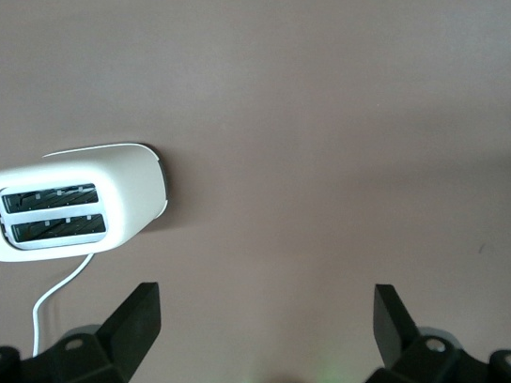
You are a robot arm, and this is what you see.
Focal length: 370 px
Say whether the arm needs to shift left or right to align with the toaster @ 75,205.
Compared with the jaws, the toaster @ 75,205 is off to the left.
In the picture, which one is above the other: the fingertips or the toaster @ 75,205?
The toaster @ 75,205 appears above the fingertips in the picture.
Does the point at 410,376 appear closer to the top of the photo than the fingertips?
No.
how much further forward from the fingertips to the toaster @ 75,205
In the gripper's forward direction, the gap from the tips to the toaster @ 75,205 measures 326 mm.
